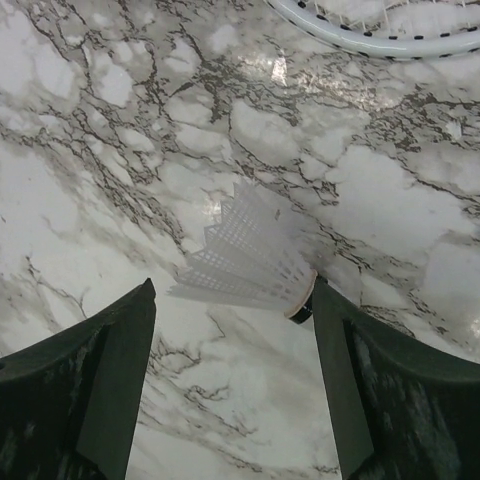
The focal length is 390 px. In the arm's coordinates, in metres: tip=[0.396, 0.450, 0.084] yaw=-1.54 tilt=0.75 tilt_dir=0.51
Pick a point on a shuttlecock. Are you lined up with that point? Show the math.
Shuttlecock: pixel (247, 244)
Where the gripper would land if it went straight down: (265, 269)
Gap right in the picture ≈ -0.009 m
Gap up in the picture ≈ 0.011 m
Picture right, in the arm's axes = (cos(yaw), sin(yaw)) = (cos(-1.54), sin(-1.54)) = (0.031, -1.000)
Picture up, in the arm's axes = (-sin(yaw), cos(yaw)) = (1.000, 0.031)
Move = gap right × picture right + gap up × picture up = -0.009 × (0.031, -1.000) + 0.011 × (1.000, 0.031) = (0.011, 0.009) m
Target = tip + move = (0.396, 0.450) + (0.011, 0.009) = (0.407, 0.459) m
Length of the move = √(0.011² + 0.009²) = 0.014 m
Lined up (within 0.02 m)? 0.014 < 0.02, so yes
